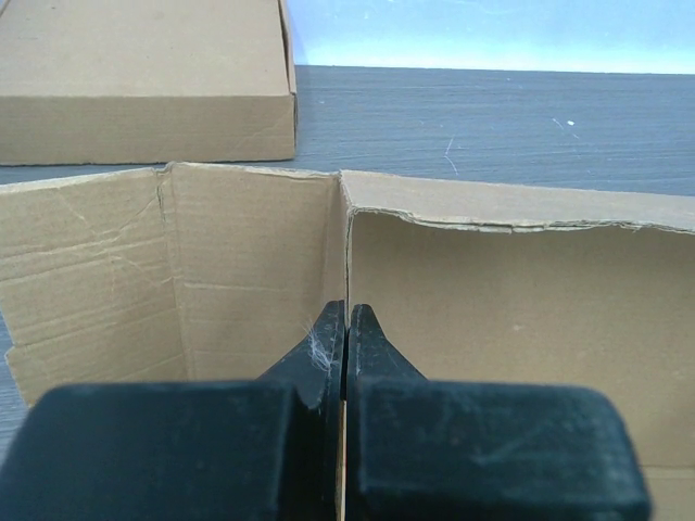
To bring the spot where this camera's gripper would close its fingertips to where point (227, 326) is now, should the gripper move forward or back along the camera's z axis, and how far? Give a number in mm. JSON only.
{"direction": "forward", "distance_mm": 52}

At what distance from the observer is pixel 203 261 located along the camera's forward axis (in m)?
0.184

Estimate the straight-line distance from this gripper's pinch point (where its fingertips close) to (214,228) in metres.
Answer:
0.067

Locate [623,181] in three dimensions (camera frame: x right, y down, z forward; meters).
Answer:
(0.282, -0.083, 0.430)

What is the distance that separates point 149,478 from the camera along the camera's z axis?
3.0cm

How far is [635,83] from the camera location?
0.551 meters

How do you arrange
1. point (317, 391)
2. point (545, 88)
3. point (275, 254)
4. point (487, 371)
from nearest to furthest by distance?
point (317, 391) → point (275, 254) → point (487, 371) → point (545, 88)

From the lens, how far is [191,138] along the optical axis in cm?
36.9

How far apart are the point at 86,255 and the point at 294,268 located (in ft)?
0.265

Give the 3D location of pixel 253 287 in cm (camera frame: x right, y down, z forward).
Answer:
(-4.3, 1.1, 19.2)

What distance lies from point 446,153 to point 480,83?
0.492 ft

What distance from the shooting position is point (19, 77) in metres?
0.336

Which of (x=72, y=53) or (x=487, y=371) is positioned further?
(x=72, y=53)

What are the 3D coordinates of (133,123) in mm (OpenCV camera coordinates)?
(-180, -116, 352)

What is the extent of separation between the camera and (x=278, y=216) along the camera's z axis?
0.577ft

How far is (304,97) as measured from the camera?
45.9 cm

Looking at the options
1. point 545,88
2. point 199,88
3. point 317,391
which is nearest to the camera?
point 317,391

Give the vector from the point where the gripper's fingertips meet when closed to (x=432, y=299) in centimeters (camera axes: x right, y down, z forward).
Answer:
(4.2, 0.0, 5.0)

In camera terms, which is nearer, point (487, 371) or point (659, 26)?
point (487, 371)

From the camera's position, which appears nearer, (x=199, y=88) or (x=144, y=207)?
(x=144, y=207)

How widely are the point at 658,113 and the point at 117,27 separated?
608 millimetres

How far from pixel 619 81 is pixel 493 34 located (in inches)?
7.21

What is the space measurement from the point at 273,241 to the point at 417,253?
0.207ft

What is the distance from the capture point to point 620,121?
1.627ft

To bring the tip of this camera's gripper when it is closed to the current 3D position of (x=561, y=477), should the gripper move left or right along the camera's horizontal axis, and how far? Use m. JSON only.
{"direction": "right", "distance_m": 0.018}

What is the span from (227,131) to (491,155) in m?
0.259

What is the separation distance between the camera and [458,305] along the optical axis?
204 millimetres
